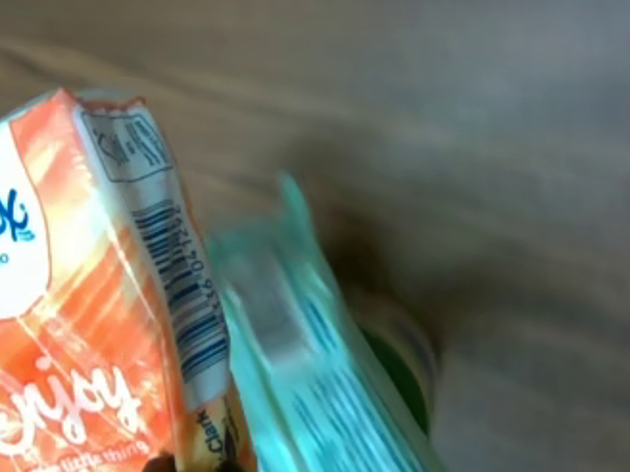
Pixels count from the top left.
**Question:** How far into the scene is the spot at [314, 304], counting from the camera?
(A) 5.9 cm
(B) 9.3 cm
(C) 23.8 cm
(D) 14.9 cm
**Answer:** D

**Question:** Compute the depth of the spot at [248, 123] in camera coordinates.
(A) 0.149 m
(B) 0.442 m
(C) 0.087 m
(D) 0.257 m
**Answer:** D

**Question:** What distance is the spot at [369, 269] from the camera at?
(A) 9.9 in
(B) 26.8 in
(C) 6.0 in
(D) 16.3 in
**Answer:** A

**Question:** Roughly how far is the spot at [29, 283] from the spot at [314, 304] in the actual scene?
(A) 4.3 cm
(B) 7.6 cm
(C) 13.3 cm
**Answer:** B

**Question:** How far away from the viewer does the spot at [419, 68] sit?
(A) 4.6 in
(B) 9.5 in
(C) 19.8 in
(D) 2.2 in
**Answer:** B

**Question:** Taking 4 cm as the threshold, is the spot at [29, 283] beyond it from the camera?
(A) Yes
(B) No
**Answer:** A

